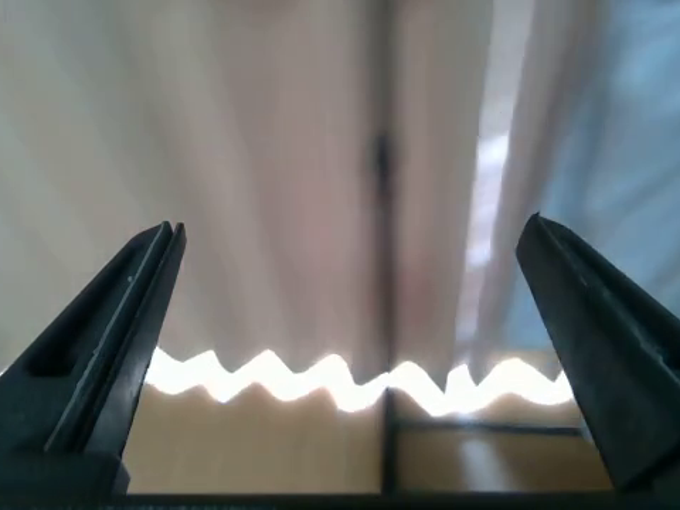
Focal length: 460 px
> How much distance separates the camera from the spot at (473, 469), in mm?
1031 mm.
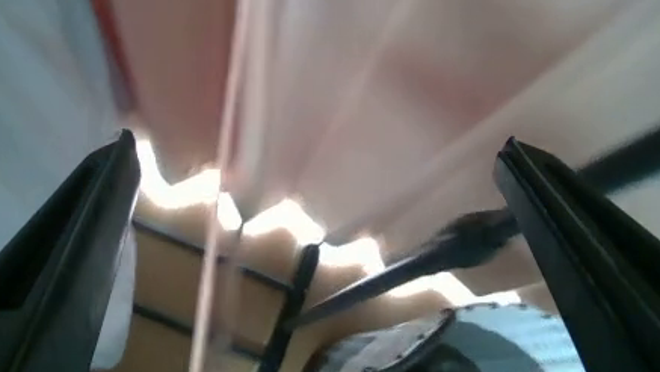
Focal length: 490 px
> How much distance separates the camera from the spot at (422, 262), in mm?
389 mm.
